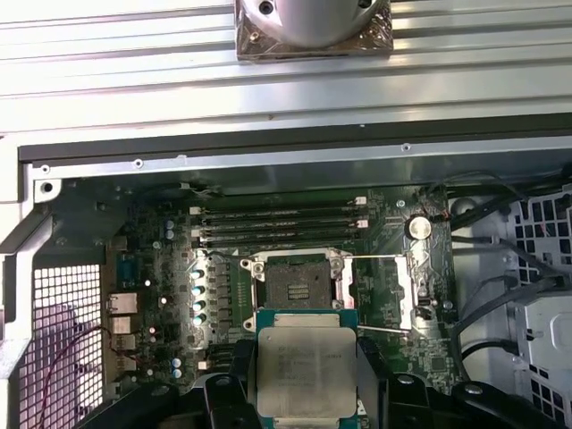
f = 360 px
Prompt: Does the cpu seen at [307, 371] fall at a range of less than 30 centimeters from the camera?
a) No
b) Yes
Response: b) Yes

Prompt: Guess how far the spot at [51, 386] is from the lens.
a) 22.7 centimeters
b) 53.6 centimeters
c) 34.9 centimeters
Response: a) 22.7 centimeters

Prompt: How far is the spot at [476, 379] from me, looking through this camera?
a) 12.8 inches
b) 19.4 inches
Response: a) 12.8 inches

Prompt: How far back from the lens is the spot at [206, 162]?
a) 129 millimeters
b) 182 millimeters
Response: b) 182 millimeters

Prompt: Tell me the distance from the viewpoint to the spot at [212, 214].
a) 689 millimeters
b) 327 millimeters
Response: b) 327 millimeters

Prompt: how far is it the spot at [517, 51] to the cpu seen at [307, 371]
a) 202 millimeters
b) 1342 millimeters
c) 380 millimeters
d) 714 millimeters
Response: c) 380 millimeters

